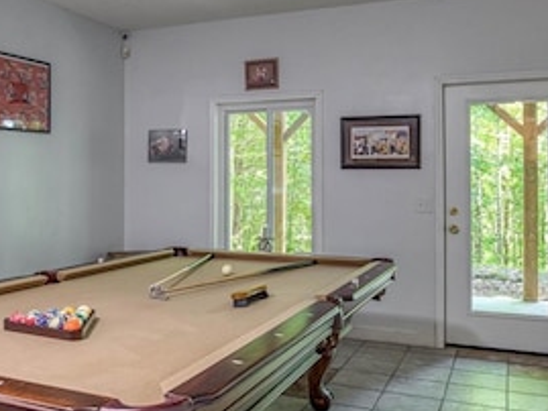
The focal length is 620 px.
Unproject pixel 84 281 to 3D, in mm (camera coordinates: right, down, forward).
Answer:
(-871, 347, 2715)

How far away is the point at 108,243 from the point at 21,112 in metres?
1.49

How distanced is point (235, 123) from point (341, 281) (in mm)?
2610

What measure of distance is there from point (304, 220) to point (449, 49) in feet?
5.41

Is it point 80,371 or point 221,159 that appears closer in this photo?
point 80,371

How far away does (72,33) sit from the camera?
471 centimetres

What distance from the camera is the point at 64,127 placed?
4618 mm

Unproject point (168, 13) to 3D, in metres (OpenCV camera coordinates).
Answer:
(-0.87, -1.55, 4.86)

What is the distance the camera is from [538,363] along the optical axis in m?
4.36

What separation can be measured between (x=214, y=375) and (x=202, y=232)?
3.86m

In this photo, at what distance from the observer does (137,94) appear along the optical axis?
17.6 feet

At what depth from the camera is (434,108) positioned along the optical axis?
15.2 feet

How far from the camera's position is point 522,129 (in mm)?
4556

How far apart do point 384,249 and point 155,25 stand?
2.67 meters

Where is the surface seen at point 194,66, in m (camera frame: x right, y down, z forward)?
(-0.70, -1.20, 5.21)

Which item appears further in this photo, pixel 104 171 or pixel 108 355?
pixel 104 171

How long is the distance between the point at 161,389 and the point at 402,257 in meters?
3.61

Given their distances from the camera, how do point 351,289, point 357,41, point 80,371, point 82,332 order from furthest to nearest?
point 357,41
point 351,289
point 82,332
point 80,371

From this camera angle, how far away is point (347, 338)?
15.7ft

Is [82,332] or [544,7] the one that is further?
[544,7]

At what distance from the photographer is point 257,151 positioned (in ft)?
17.0

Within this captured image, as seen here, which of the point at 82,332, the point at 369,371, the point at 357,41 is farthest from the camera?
the point at 357,41

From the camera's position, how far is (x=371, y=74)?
15.7ft
